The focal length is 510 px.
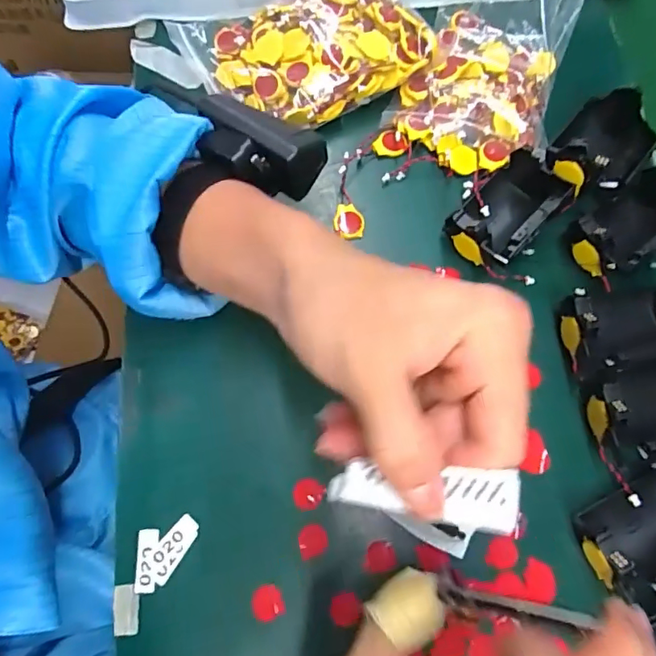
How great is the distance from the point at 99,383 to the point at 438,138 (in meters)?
0.358

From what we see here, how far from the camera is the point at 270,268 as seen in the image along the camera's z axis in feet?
0.714

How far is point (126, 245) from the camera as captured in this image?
9.61 inches

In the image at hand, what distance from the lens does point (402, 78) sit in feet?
1.113

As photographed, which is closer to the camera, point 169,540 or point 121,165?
point 121,165

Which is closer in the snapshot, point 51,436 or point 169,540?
point 169,540

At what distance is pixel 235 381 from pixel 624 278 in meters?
0.247

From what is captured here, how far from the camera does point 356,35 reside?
1.077 ft

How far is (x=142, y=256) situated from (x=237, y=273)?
5.0 centimetres

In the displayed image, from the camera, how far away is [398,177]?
0.337m

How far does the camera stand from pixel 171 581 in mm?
277

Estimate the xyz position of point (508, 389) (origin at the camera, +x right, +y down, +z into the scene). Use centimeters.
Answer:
(6.0, 2.0, 16.7)

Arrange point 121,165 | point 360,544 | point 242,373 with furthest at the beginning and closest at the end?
point 242,373, point 360,544, point 121,165

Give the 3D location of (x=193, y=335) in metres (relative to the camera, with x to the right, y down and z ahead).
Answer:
(-0.081, 0.004, 0.314)

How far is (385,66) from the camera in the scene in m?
0.333

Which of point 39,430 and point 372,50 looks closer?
point 372,50

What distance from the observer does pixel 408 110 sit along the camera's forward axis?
340mm

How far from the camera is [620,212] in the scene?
1.029ft

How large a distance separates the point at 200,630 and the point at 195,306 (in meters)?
0.168

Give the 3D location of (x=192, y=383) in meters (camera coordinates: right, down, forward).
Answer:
(-0.080, 0.033, 0.309)

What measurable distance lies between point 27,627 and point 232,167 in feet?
0.804

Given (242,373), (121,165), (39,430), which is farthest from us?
(39,430)

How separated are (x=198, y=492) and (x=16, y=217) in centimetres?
18.6
